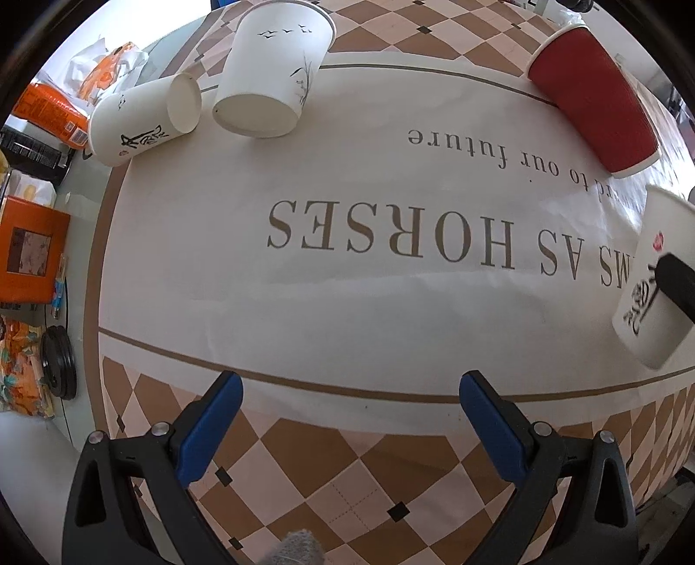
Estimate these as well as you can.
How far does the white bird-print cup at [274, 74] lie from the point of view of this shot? 4.1 in
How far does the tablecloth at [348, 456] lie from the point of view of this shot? 5.3 in
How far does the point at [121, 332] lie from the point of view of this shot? 6.2 in
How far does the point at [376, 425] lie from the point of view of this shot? 5.3 in
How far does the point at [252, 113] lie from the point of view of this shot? 4.8 in
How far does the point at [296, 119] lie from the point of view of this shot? 5.2 in
